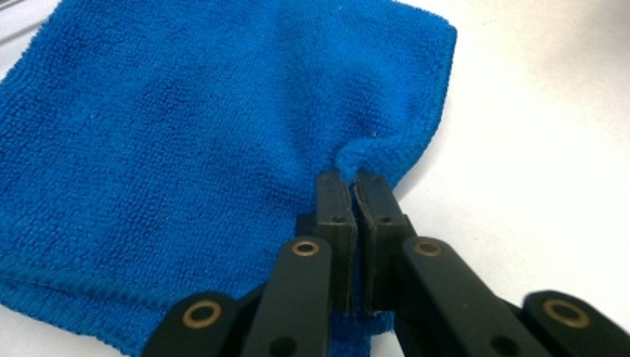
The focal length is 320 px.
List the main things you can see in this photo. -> A blue cloth, a black gripper and a white surface.
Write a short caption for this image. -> Gripper pinching a blue towel
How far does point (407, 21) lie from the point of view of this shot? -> 13.8 cm
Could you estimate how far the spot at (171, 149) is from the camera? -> 10.9 cm
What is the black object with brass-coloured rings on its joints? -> It is a robot gripper with two fingers.
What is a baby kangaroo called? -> A joey
